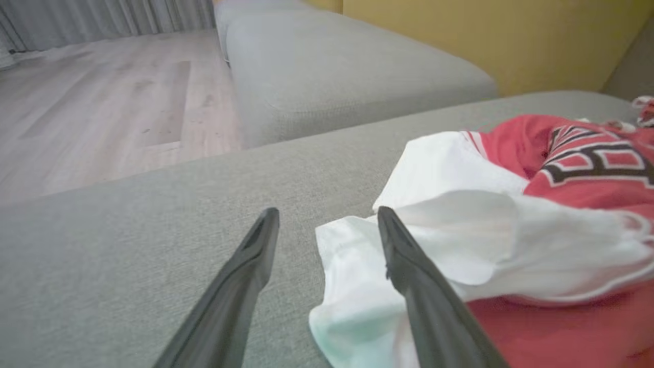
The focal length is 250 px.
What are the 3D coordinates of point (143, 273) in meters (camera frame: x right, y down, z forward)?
(-0.114, 0.049, 0.153)

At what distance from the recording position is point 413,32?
83.4 cm

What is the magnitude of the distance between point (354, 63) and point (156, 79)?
1556mm

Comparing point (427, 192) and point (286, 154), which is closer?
point (427, 192)

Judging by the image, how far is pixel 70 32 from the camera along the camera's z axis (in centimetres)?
232.3

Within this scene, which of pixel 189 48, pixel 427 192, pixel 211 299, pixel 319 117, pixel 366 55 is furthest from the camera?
pixel 189 48

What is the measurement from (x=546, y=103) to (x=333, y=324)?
18.33 inches

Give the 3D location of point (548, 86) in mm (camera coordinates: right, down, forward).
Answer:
(503, -247, 543)

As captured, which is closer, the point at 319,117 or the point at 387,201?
the point at 387,201

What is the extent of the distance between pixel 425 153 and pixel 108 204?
11.06 inches

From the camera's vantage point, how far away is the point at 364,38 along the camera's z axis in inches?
26.65

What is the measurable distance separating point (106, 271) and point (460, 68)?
2.258 feet

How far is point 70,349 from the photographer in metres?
0.119

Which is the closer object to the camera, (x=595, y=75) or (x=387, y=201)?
(x=387, y=201)

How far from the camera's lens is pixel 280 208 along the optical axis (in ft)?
0.630

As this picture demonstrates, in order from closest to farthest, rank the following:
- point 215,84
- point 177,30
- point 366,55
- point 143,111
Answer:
1. point 366,55
2. point 143,111
3. point 215,84
4. point 177,30

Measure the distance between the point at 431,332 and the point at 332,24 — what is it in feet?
3.292

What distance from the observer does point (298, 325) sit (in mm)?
127

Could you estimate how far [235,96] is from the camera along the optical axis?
1.290 metres

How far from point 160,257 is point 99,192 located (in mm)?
133

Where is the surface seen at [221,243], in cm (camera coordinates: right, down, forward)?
(-7.1, 3.3, 16.8)

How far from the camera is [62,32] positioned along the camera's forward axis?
7.527ft

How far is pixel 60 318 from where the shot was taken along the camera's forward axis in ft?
0.430
